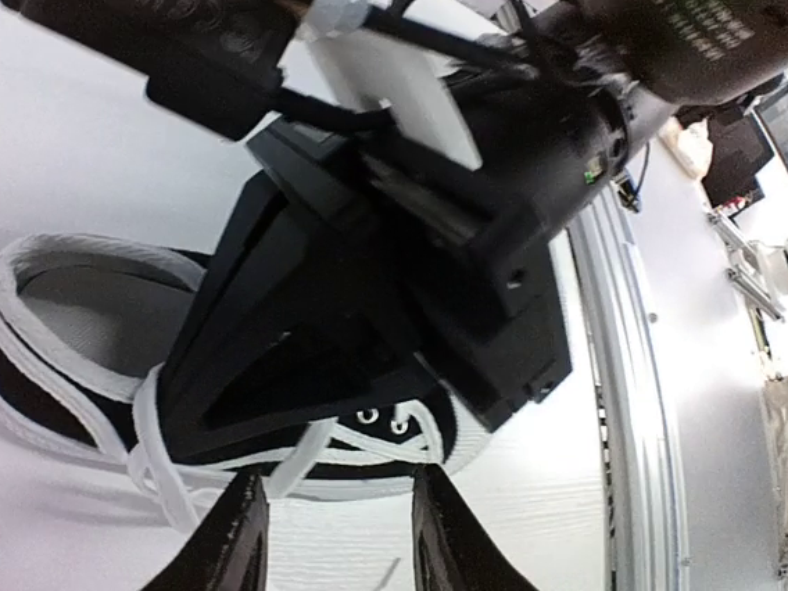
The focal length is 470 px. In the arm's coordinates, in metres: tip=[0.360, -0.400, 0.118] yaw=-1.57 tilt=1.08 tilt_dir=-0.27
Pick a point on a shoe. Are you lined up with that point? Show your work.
Shoe: at (83, 312)
Where the gripper would land if lowered vertically: (222, 501)
Offset right in the image ≈ -0.069 m
Offset up in the image ≈ 0.060 m
Image right, in the arm's axes = (cos(yaw), sin(yaw)) = (cos(-1.57), sin(-1.57)) = (0.001, -1.000)
Image up, in the arm's axes = (-sin(yaw), cos(yaw)) = (1.000, 0.001)
Move = offset right × image right + offset up × image up = -0.069 × (0.001, -1.000) + 0.060 × (1.000, 0.001) = (0.060, 0.069) m
Target = tip + move = (0.360, -0.400) + (0.060, 0.069) = (0.420, -0.331) m
Distance to move = √(0.060² + 0.069²) = 0.091 m
Lined up (within 0.02 m)? 0.091 ≥ 0.02, so no
